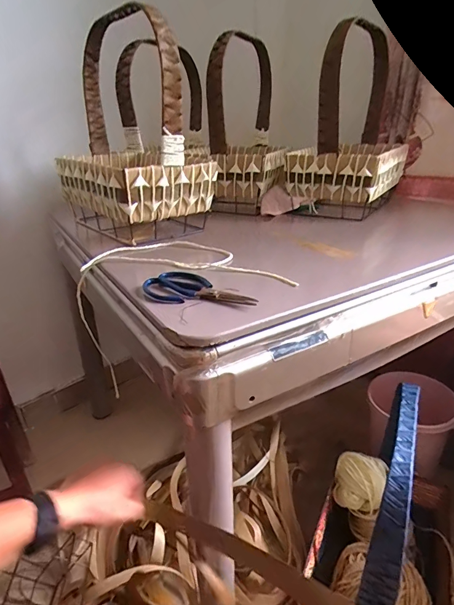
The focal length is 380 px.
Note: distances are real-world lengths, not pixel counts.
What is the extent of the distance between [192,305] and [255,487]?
2.617 ft

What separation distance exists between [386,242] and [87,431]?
123.8 centimetres

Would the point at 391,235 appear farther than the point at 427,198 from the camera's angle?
No

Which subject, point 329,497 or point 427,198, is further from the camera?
point 427,198

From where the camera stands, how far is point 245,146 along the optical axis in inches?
49.81

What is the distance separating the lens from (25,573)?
3.027 ft

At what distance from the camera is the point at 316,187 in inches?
37.02

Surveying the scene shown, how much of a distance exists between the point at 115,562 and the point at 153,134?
1.127 m

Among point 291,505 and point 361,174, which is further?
point 291,505

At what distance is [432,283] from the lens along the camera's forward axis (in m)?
0.692

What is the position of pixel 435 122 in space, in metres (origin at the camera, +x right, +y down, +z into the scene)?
(0.678, -0.586, 1.235)

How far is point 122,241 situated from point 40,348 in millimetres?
1001

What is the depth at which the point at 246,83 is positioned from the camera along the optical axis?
1.104 metres

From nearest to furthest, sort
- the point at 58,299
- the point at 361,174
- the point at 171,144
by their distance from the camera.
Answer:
the point at 171,144, the point at 361,174, the point at 58,299

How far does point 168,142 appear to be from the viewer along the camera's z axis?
70.0 cm

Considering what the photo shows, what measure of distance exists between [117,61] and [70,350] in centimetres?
114.4

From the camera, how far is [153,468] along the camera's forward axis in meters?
1.209

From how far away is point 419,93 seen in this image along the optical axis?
4.148 ft

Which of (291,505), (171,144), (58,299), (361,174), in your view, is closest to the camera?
(171,144)

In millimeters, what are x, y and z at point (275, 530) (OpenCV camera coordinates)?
(132, 616, 1029)

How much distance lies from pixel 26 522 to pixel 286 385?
345 mm

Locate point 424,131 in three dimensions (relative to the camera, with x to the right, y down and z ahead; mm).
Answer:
(648, -561, 1247)

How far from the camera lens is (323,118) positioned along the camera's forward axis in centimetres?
85.7
